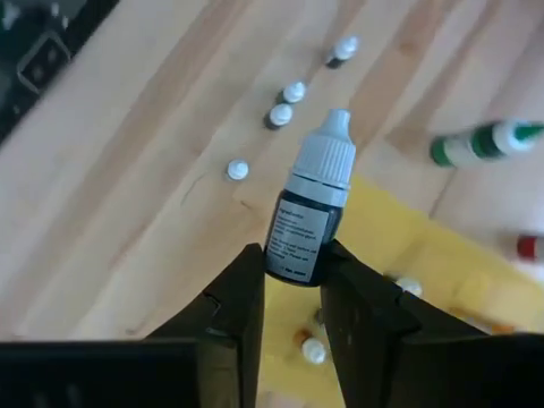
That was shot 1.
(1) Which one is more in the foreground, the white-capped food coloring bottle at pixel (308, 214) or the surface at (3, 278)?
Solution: Pretty sure it's the white-capped food coloring bottle at pixel (308, 214).
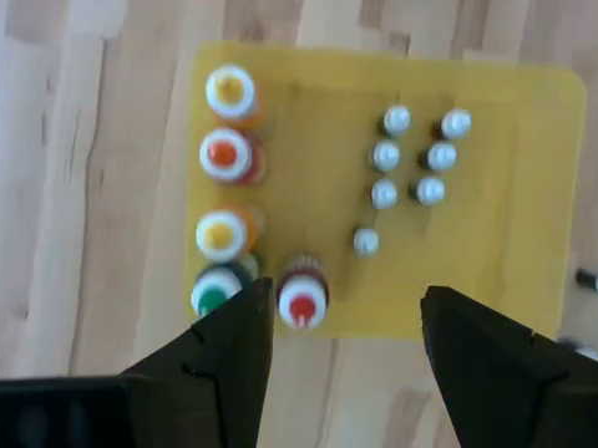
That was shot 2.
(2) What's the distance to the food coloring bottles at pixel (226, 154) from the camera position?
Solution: The camera is 22.3 centimetres from the food coloring bottles at pixel (226, 154).
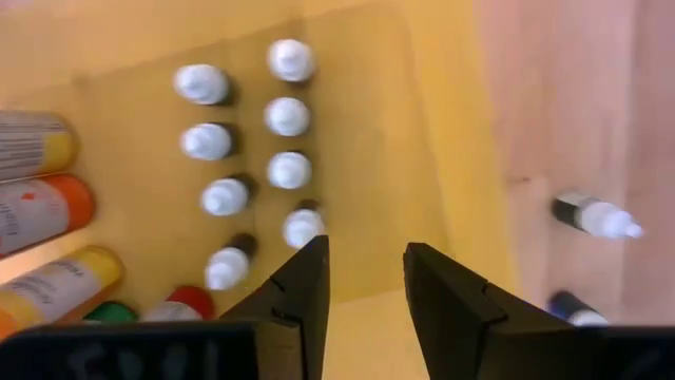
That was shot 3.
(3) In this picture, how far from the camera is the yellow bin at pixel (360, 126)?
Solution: It's 19.5 centimetres away.
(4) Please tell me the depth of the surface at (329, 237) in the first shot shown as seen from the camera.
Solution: Around 10.0 centimetres.
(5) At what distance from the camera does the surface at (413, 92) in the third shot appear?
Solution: The surface at (413, 92) in the third shot sits about 19.1 centimetres away.
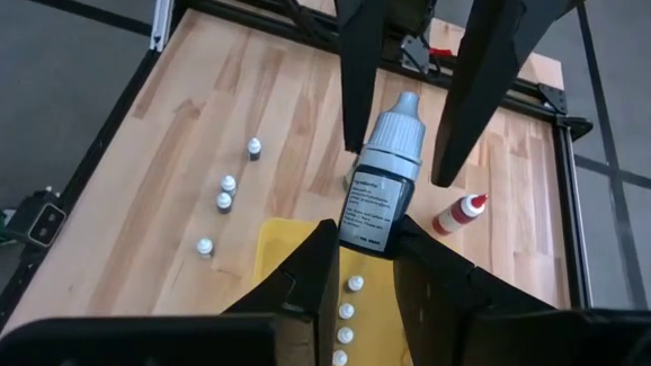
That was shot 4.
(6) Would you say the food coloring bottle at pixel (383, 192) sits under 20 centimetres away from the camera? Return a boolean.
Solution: True
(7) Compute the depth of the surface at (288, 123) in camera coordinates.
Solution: The depth is 59.1 centimetres.
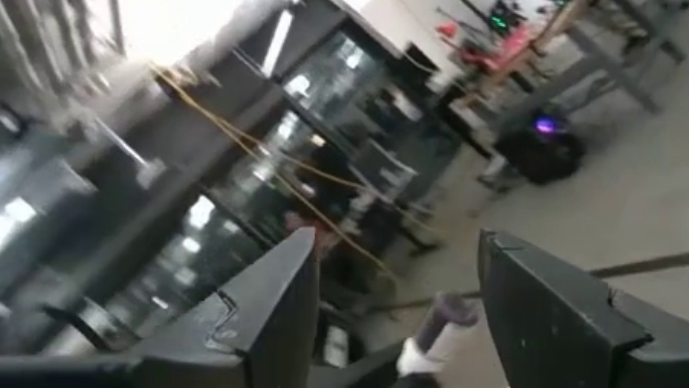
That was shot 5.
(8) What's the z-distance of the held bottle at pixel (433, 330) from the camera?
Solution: About 19.9 centimetres from the camera.
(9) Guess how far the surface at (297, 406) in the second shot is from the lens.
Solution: Its depth is about 34.0 centimetres.
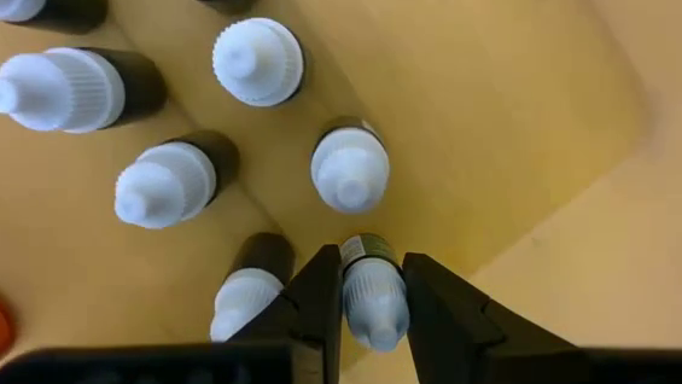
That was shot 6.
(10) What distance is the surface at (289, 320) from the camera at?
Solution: Approximately 6.5 centimetres.
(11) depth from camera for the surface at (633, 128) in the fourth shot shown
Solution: Maybe 206.1 centimetres.
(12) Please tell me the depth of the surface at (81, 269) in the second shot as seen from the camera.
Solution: About 33.2 centimetres.
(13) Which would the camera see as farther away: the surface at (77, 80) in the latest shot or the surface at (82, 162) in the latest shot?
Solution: The surface at (82, 162) in the latest shot is the more distant one.
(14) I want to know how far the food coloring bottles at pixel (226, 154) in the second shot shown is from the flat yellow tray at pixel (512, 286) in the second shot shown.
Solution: About 26.0 centimetres apart.
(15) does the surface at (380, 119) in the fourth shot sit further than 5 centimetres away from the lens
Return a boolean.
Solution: True
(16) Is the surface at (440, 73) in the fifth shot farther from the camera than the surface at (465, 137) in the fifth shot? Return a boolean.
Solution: False
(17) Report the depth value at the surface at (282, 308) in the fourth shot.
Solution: About 6.0 centimetres.
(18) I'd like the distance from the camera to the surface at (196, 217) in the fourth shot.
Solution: It's roughly 49.9 centimetres from the lens.
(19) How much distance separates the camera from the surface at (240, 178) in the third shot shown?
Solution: 20.0 centimetres.
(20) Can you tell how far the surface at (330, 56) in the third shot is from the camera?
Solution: It's roughly 18.8 centimetres from the lens.
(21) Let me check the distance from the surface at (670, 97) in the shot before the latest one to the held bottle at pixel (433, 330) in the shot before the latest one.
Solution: Best guess: 351.7 centimetres.
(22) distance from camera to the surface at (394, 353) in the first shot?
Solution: Roughly 6.3 centimetres from the viewpoint.
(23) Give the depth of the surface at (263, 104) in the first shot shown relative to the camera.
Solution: Roughly 36.1 centimetres from the viewpoint.
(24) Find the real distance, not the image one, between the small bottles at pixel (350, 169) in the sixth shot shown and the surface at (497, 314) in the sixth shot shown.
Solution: I get 3.8 centimetres.
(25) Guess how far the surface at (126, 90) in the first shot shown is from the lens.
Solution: 33.1 centimetres, roughly.
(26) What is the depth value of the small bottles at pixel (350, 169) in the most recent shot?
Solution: About 7.7 centimetres from the camera.
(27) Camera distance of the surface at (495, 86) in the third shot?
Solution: Around 19.1 centimetres.
